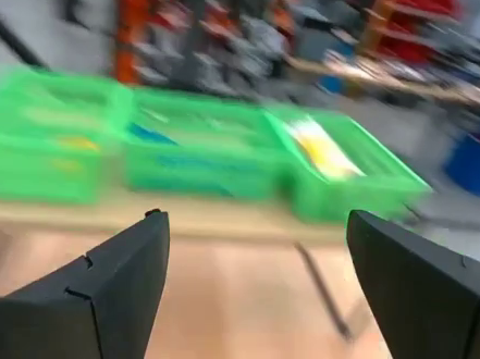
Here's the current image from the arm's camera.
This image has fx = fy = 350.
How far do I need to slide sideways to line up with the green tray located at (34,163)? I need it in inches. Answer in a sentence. The left/right displacement of the green tray located at (34,163) relative to the tool tip is 5.6 in left.
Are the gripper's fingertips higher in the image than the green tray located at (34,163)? No.
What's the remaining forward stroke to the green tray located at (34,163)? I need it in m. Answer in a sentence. Looking down the gripper's axis, the fingertips are behind the green tray located at (34,163) by 0.131 m.
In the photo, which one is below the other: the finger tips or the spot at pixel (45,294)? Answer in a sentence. In the photo, the spot at pixel (45,294) is below the finger tips.
